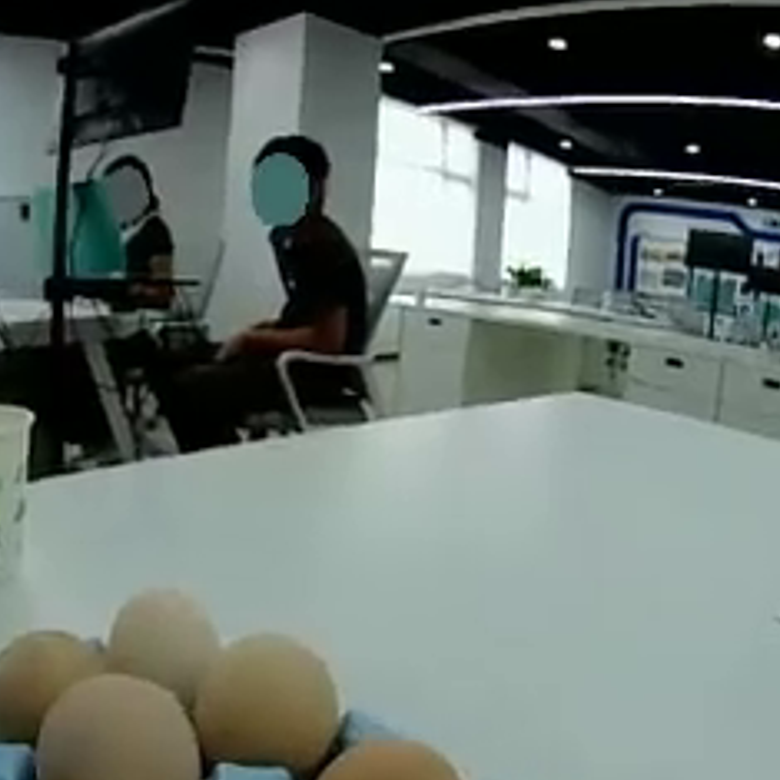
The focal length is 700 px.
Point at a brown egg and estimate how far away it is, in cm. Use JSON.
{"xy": [263, 705], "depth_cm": 17.1}
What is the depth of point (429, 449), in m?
0.634
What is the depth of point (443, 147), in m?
5.702
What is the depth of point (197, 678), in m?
0.196
